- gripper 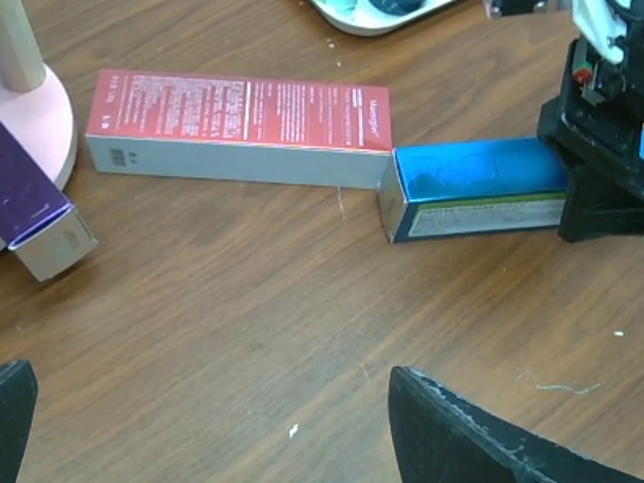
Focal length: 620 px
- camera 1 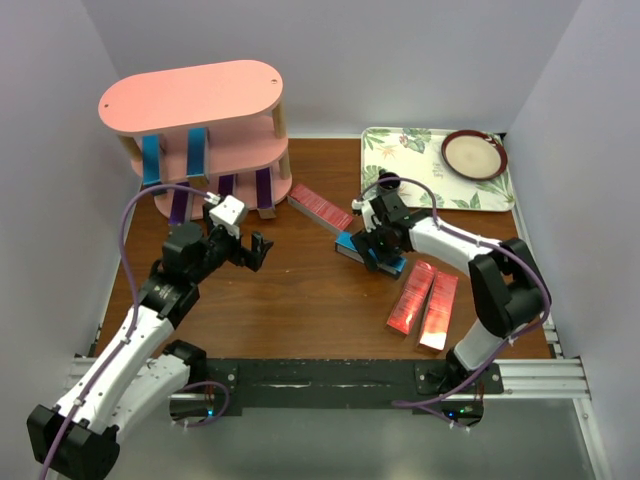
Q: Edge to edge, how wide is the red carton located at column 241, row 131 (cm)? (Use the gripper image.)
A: 6.6 cm
